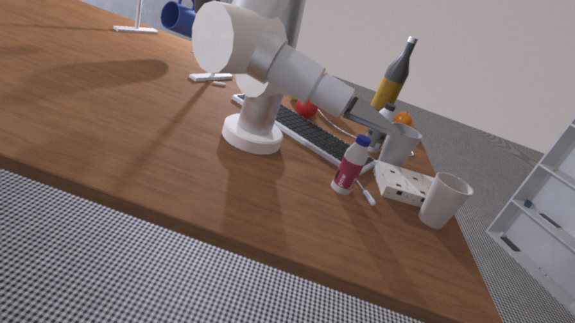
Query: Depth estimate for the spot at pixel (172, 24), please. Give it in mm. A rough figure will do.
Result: 1164
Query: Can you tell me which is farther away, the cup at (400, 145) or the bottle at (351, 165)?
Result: cup
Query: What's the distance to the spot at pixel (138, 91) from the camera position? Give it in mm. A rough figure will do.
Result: 885
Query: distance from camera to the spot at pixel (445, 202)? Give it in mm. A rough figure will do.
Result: 734
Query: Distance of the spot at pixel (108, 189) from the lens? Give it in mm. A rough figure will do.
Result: 560
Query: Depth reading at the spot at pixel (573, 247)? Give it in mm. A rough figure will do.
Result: 2245
